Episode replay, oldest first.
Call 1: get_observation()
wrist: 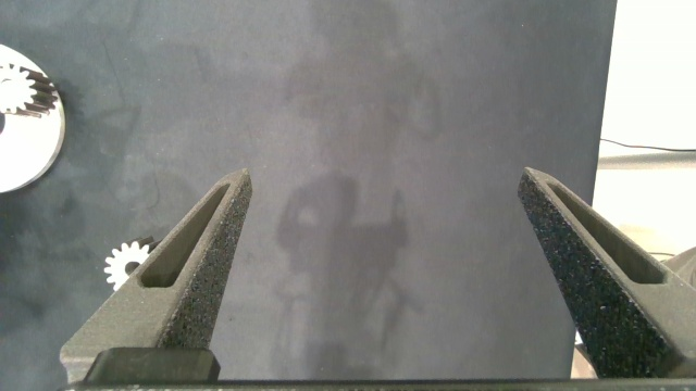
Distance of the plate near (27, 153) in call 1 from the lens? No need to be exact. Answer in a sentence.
I'd estimate 32 centimetres.
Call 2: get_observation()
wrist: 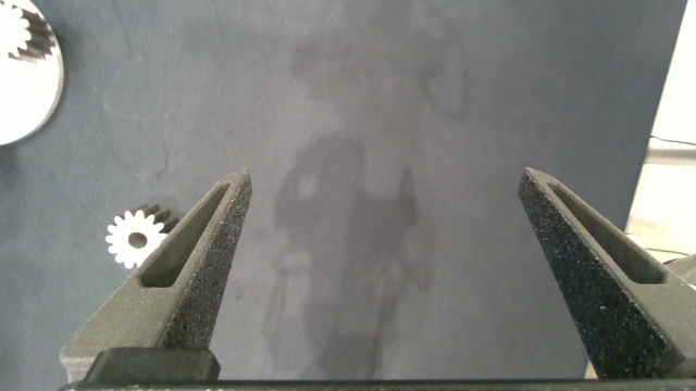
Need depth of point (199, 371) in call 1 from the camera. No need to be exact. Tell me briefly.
6 centimetres or so.
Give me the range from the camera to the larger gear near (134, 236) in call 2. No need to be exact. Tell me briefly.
Looks like 30 centimetres.
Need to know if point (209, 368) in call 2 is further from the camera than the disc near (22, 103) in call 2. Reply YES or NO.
NO
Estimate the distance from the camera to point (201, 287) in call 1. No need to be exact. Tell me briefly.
Close to 8 centimetres.
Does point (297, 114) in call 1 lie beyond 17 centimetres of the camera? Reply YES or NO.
YES
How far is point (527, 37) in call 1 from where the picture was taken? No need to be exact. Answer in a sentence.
That's 37 centimetres.
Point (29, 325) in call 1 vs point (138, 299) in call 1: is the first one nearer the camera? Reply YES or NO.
NO
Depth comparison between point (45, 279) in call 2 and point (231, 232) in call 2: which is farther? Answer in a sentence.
It's point (45, 279) in call 2.
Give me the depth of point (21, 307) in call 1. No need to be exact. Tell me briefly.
Roughly 34 centimetres.
